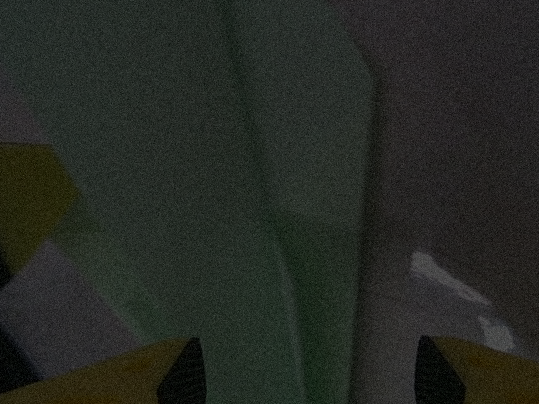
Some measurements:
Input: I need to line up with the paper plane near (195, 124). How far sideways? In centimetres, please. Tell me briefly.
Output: Estimate: 3.3 centimeters left.
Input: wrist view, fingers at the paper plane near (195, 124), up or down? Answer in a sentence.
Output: Camera frame says up.
